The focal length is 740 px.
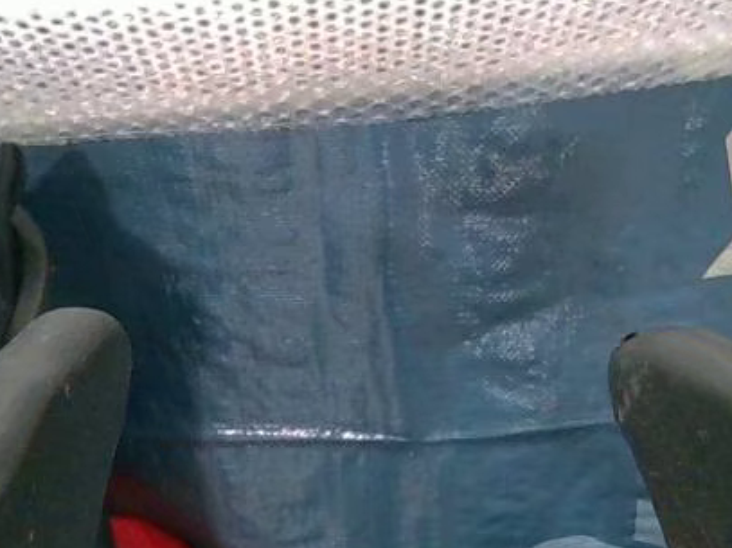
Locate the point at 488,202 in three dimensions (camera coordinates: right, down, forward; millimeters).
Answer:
(59, -35, 362)

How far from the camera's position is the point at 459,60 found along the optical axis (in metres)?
0.31

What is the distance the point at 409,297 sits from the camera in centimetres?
38.4

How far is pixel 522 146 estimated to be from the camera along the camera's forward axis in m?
0.35

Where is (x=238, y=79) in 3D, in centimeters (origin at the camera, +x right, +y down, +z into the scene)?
(-5.4, -8.2, 30.2)

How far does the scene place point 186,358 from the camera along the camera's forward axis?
1.311 ft

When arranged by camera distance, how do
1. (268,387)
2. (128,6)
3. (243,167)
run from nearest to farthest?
(128,6), (243,167), (268,387)

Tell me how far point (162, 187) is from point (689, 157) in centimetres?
25.8

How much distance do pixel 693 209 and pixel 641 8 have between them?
0.410 ft

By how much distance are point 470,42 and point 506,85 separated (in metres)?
0.03

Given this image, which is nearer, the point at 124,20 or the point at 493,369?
the point at 124,20

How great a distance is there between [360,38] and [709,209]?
0.702 feet

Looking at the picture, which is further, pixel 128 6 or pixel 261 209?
pixel 261 209

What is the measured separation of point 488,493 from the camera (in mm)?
458

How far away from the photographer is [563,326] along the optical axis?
0.41 metres

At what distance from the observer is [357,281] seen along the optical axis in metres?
0.38

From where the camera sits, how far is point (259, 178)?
13.37 inches

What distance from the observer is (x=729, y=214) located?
0.40m

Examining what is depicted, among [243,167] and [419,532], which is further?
[419,532]

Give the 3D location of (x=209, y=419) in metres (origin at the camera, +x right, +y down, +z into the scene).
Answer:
(-0.092, 0.085, 0.421)

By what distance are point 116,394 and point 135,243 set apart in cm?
28.2

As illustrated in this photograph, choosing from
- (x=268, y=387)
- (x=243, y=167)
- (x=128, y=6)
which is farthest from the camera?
(x=268, y=387)

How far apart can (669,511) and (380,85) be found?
0.25 meters
